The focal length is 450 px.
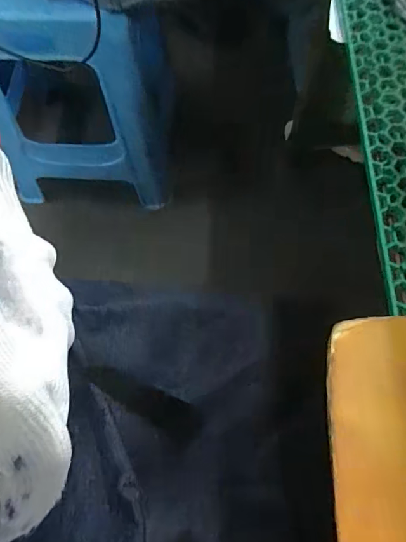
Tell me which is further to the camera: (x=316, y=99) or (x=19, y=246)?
(x=316, y=99)

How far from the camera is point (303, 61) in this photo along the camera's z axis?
85.8 centimetres

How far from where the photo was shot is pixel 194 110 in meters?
1.036

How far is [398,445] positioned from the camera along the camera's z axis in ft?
0.640

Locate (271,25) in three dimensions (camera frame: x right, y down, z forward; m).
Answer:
(0.122, -0.438, 0.786)

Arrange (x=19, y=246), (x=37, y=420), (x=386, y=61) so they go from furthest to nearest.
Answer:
(x=386, y=61)
(x=19, y=246)
(x=37, y=420)

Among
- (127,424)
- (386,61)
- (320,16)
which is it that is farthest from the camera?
(320,16)

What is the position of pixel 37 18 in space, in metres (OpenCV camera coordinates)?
(-0.239, -0.366, 0.635)

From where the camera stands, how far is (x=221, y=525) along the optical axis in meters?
0.403

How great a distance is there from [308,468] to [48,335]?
33.8 centimetres

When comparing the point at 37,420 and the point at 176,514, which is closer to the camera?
the point at 37,420

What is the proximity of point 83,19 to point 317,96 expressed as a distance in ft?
1.677

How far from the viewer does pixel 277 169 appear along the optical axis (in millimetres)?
1112

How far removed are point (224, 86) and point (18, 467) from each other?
94.9 cm

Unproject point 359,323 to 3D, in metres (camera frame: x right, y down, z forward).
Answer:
(0.071, 0.023, 0.207)

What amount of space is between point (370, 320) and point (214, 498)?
27.3 centimetres

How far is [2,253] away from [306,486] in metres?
0.364

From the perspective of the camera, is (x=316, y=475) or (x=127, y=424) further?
(x=316, y=475)

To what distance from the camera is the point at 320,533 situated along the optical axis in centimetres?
40.1

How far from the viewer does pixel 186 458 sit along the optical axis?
1.307 feet

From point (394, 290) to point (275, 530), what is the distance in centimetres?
28.3

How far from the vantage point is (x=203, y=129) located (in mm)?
1075

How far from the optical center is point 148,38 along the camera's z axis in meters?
0.743
